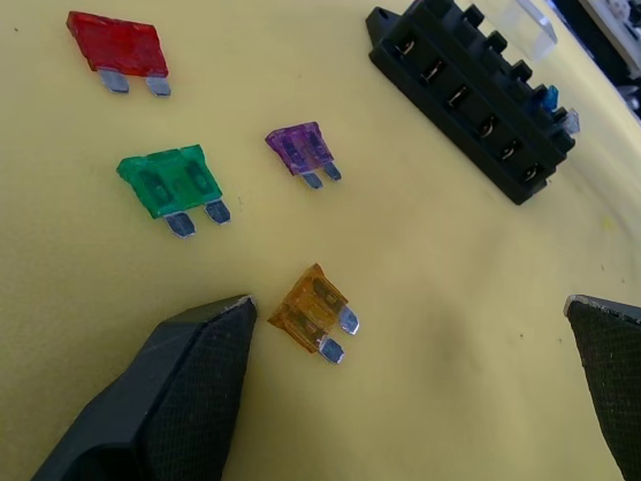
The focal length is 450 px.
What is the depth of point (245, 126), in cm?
12.5
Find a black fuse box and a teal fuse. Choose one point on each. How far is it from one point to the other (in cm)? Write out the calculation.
Black fuse box: pixel (471, 97), depth ≈ 19.4 cm
Teal fuse: pixel (551, 97), depth ≈ 20.3 cm
Difference across the image ≈ 3.9 cm
Depth difference = 20.3 − 19.4 = 0.9 cm
Total distance = √(difference across the image² + depth difference²) = √(3.9² + 0.9²) = 4.0 cm
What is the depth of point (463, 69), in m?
0.190
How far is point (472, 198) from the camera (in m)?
0.190
